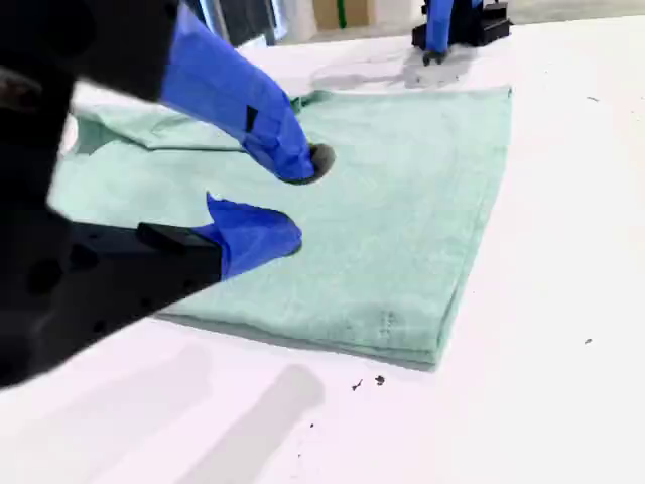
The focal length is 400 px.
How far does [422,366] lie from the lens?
10.6cm
